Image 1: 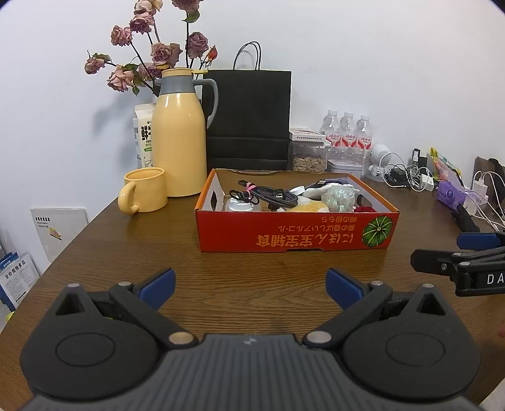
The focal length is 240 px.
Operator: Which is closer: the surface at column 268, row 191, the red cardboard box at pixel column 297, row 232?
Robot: the red cardboard box at pixel column 297, row 232
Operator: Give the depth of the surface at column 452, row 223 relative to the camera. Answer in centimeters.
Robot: 46.4 cm
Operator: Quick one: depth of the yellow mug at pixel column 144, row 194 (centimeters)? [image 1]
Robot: 46.0 cm
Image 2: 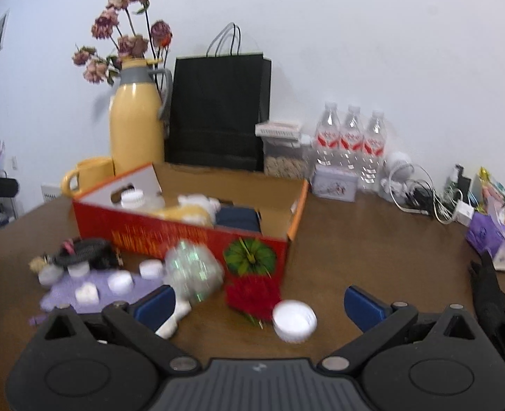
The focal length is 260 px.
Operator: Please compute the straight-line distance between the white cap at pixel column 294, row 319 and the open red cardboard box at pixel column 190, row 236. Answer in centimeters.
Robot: 14.4 cm
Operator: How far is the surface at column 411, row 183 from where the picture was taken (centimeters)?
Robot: 61.2 cm
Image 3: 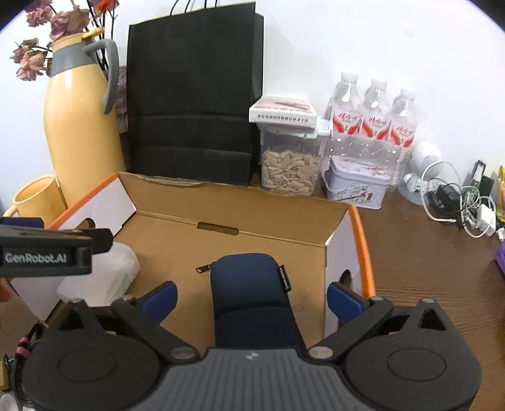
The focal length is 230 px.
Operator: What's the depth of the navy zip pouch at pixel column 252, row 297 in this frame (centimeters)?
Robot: 19.8 cm
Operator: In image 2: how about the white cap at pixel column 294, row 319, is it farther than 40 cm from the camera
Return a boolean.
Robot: false
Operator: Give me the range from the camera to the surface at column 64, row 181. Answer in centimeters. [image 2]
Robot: 46.1 cm
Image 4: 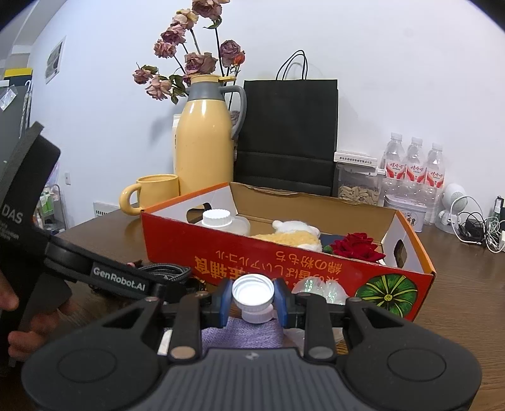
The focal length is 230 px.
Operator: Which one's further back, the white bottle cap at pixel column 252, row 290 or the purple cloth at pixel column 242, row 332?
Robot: the purple cloth
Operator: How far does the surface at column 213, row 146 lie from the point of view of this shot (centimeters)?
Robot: 48.1 cm
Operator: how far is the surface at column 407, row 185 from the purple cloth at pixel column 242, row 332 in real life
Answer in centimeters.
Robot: 56.3 cm
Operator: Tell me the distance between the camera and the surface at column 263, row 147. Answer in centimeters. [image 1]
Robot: 66.4 cm
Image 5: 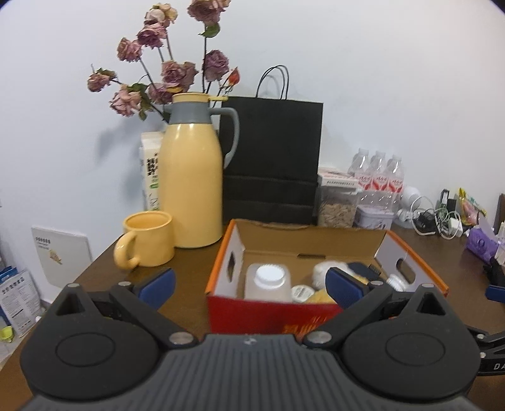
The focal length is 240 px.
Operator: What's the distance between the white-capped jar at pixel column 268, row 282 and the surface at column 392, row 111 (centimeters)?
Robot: 67.6 cm
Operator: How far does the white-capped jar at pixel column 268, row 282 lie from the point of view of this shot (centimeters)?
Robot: 29.2 cm
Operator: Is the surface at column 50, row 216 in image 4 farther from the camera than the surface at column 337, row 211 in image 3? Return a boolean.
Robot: true
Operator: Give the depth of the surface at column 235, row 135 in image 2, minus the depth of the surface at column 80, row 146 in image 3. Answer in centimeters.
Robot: 34.6 cm
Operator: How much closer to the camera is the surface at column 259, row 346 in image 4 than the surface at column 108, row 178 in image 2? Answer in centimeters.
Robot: 37.3 cm
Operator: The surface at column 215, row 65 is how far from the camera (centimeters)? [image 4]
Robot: 50.1 cm
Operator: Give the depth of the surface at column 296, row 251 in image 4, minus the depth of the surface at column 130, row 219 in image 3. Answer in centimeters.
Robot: -12.5 cm
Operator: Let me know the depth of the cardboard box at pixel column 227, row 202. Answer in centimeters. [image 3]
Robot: 28.9 cm
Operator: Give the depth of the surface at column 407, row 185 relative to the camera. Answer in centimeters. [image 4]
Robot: 51.1 cm
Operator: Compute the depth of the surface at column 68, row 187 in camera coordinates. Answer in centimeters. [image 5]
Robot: 71.9 cm
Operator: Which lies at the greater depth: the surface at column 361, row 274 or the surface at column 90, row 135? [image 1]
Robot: the surface at column 90, row 135
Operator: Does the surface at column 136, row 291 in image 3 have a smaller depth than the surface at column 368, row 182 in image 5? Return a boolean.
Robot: true
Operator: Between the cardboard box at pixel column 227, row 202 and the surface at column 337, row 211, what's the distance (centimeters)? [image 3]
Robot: 13.3 cm
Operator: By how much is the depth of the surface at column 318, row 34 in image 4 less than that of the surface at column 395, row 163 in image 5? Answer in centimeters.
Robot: 14.1 cm
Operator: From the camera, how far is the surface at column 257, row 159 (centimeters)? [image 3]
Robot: 41.8 cm
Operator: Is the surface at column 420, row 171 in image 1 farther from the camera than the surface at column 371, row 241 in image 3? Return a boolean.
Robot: true
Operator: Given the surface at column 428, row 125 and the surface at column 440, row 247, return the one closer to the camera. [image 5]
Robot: the surface at column 440, row 247
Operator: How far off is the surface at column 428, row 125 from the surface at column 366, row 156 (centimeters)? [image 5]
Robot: 31.1 cm
